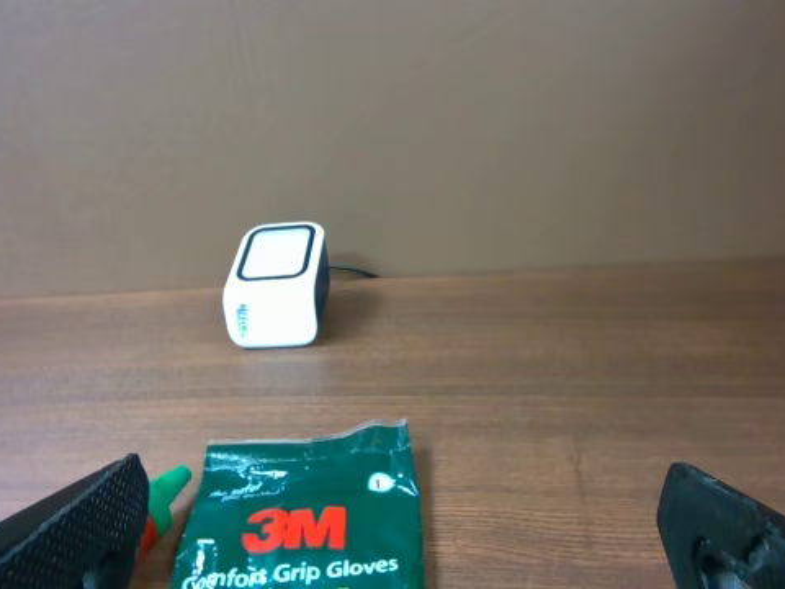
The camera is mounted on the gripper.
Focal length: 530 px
- the green cap at (167, 485) horizontal side vs hand: left
- forward end effector travel left to the green cap at (167, 485) (cm): 18
